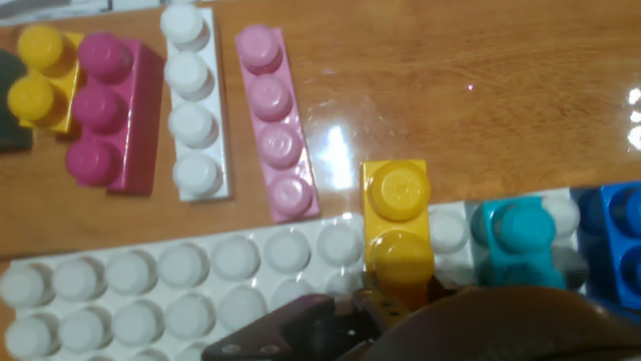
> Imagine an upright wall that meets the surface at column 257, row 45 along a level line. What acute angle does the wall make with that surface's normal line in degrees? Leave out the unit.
3
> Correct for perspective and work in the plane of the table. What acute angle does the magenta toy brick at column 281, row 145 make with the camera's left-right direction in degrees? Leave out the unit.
78
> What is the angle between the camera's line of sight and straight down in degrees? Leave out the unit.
5
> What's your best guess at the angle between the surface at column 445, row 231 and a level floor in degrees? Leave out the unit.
13
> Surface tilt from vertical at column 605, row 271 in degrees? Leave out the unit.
5
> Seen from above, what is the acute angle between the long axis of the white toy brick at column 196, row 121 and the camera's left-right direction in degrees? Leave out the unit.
84
